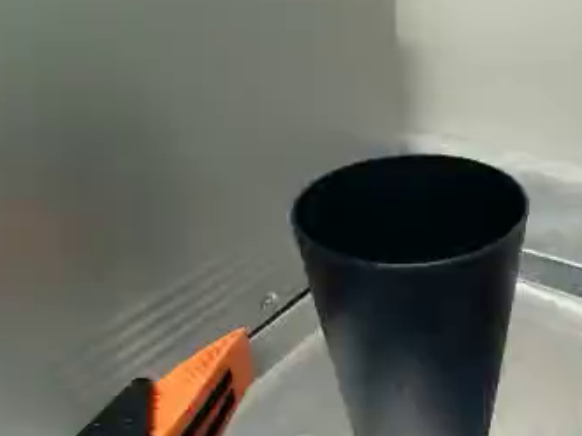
- The point at (324, 162) and the point at (88, 157): which of them is farther from the lens? Tell me briefly.
- The point at (324, 162), by depth.
- The point at (407, 406) and the point at (368, 138): which of them is farther from the lens? Tell me briefly.
- The point at (368, 138), by depth.
- The point at (363, 152) and the point at (210, 85): which of them is farther from the lens? Tell me briefly.
- The point at (363, 152), by depth.
- Depth reading at the point at (579, 155)? A rough figure will do. Tell me briefly.
- 32 cm from the camera.
- Distance of the point at (368, 138) relative to the point at (210, 85)? A rough figure will do. Tell me briefly.
- I'd say 14 cm.
